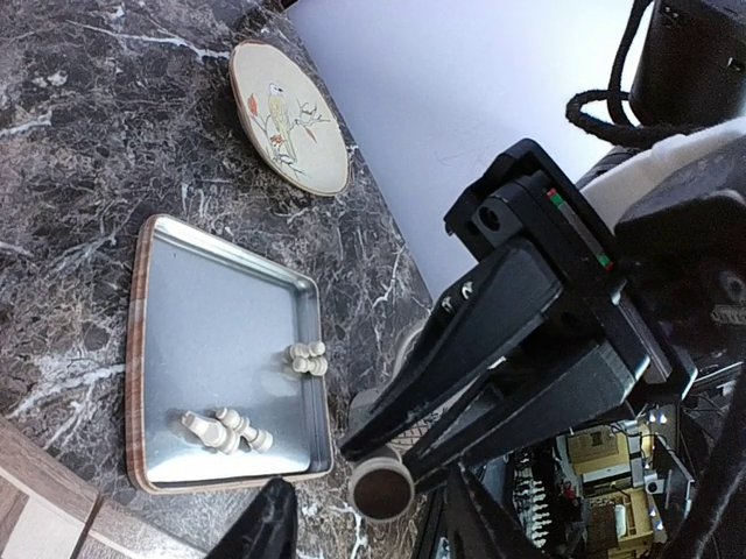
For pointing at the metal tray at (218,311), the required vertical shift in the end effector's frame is down.
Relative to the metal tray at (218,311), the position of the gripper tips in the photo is lower.
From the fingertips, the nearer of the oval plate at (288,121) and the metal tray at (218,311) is the metal tray.
